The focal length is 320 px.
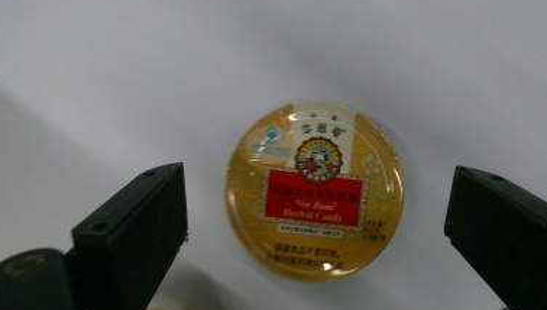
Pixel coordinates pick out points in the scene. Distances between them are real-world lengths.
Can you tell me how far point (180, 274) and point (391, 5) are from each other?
0.168 meters

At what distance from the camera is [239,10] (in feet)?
0.514

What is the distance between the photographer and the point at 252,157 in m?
0.132

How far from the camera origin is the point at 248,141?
0.133 metres

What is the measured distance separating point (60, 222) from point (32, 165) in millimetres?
30

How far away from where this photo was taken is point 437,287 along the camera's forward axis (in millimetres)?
146

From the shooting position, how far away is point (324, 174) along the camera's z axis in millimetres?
130

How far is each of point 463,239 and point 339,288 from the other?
0.253 feet

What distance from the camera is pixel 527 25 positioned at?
154 millimetres

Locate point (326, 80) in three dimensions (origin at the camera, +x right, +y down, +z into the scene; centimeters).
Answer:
(2.6, -3.7, 15.4)

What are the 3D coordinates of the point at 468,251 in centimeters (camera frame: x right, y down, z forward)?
(5.2, 2.6, 8.2)

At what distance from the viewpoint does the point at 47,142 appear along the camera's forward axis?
152 millimetres

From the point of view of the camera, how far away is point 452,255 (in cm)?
14.7

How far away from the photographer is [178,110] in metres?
0.154

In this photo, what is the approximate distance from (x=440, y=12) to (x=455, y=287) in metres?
0.136

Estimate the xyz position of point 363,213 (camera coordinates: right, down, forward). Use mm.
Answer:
(38, 24, 129)

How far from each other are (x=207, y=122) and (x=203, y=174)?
0.083 feet

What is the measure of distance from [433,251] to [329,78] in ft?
0.319
